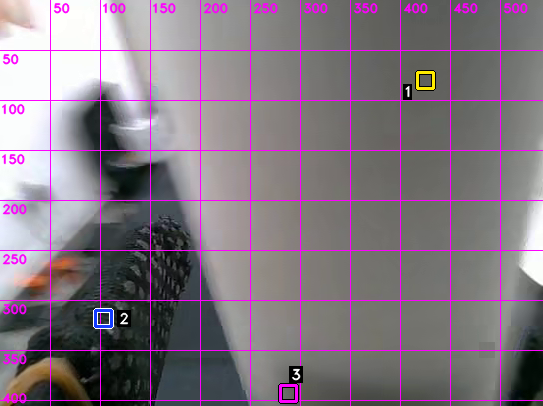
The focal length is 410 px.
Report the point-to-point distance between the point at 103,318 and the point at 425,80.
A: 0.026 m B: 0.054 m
B: 0.054 m
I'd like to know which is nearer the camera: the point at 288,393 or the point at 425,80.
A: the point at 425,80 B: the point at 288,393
A: the point at 425,80
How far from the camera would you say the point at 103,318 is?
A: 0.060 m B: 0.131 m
A: 0.060 m
